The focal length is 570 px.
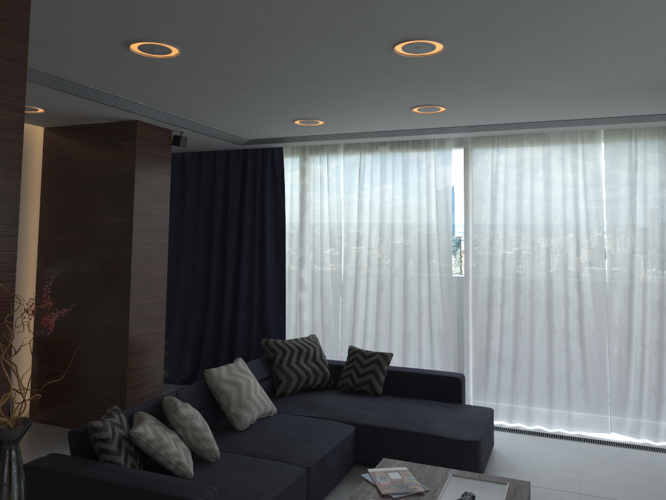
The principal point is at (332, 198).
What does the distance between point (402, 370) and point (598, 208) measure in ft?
7.05

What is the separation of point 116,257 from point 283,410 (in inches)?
72.2

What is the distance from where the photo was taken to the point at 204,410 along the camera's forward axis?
3.85 m

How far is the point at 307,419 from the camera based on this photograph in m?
4.09

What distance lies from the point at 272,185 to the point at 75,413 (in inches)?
109

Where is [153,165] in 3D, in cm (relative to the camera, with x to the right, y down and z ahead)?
(-154, -29, 491)

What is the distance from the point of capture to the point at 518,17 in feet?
8.13

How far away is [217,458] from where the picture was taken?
327 centimetres

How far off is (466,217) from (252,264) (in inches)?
89.6

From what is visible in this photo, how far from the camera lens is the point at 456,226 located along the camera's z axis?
5.48 m

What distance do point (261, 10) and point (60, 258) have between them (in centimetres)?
347

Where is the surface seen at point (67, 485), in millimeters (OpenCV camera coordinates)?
(-1214, 1311, 2631)

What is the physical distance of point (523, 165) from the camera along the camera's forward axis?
5123 millimetres

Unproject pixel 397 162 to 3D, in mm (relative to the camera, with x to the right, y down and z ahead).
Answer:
(632, -357, 5665)

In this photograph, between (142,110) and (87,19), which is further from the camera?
(142,110)

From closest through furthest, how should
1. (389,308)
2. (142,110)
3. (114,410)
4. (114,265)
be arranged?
1. (114,410)
2. (142,110)
3. (114,265)
4. (389,308)

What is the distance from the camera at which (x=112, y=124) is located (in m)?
4.83

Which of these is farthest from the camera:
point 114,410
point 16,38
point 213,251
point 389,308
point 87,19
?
point 213,251

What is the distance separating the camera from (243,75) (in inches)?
134

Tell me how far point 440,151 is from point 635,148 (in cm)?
165

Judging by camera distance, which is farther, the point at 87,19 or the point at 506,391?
the point at 506,391

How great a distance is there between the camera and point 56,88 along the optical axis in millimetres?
3759

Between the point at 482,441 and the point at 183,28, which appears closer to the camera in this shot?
the point at 183,28
